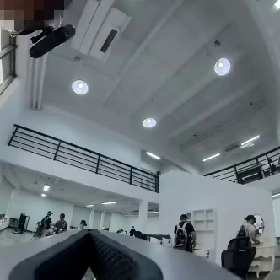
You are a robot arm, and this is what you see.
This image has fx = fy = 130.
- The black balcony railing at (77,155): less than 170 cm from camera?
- No
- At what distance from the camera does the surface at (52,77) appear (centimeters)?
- 419.8 cm
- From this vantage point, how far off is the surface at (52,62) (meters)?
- 3.764 m
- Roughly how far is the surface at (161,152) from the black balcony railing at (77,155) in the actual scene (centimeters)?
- 471.0 cm
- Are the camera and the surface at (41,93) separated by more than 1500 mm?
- Yes
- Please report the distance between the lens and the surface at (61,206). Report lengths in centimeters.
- 604.1 cm
